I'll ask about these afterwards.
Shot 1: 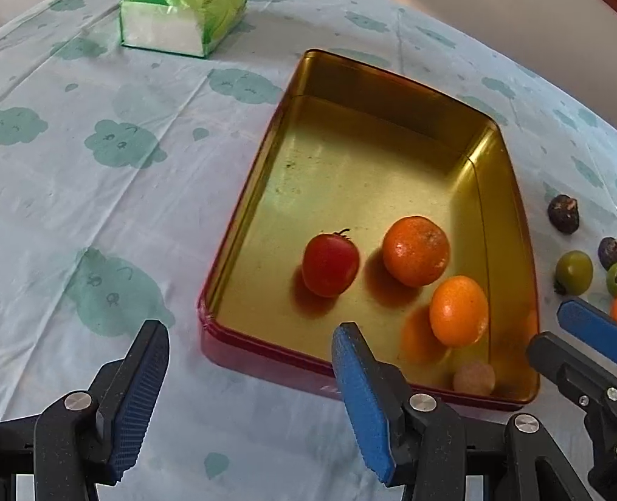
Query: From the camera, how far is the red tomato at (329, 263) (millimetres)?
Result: approx. 194 millimeters
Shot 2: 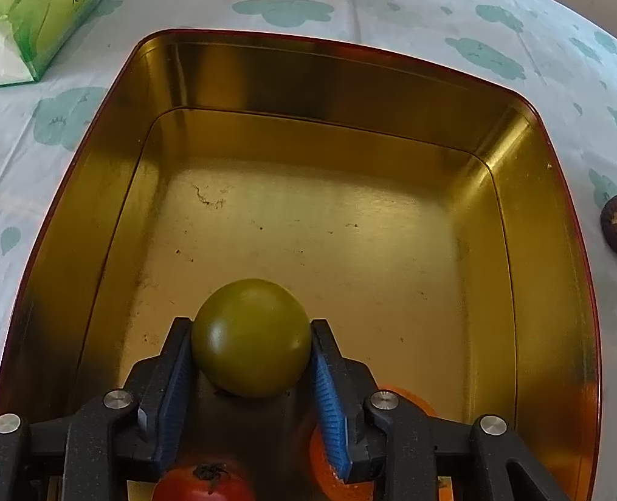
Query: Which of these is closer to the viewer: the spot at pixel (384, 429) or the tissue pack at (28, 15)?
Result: the spot at pixel (384, 429)
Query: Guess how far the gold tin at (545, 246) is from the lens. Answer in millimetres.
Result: approx. 134 millimeters
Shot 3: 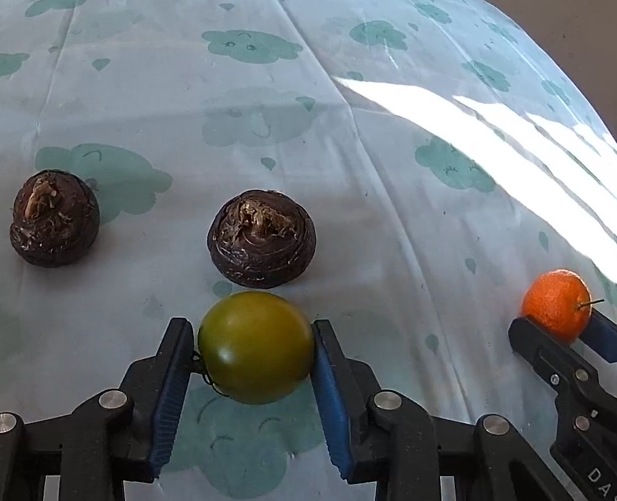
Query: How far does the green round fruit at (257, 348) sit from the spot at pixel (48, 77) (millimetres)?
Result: approx. 197 millimeters
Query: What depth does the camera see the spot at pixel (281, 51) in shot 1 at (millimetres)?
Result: approx. 344 millimeters
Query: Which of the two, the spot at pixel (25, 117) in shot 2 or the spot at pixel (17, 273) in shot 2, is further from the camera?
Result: the spot at pixel (25, 117) in shot 2
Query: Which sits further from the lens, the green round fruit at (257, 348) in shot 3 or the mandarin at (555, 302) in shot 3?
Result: the mandarin
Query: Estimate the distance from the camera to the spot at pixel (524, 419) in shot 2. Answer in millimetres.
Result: approx. 126 millimeters
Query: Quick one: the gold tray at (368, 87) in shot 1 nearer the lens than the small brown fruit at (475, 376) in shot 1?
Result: no
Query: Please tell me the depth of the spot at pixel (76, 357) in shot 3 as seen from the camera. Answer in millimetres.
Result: approx. 109 millimeters
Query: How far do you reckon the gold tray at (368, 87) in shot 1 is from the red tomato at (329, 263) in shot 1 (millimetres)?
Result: approx. 172 millimeters
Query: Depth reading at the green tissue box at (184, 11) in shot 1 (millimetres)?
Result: approx. 271 millimeters
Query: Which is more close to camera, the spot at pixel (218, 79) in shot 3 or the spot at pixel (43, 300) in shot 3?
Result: the spot at pixel (43, 300) in shot 3
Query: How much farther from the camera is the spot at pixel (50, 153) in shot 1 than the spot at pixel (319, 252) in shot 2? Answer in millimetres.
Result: 66 millimeters
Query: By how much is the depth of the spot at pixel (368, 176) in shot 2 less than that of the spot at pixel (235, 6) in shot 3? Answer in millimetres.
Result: 77 millimeters
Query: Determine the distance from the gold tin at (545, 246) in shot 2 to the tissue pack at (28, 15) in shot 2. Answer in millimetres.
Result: approx. 287 millimeters
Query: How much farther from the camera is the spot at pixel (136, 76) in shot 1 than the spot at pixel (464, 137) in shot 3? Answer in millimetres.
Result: 43 millimeters
